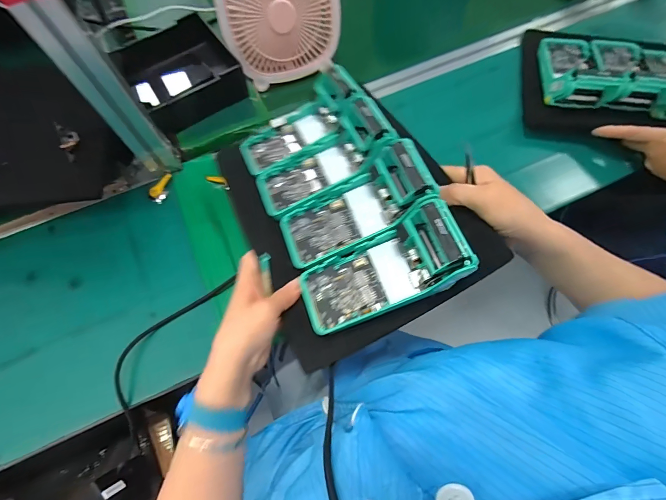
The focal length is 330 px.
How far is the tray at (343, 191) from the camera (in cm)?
39.4
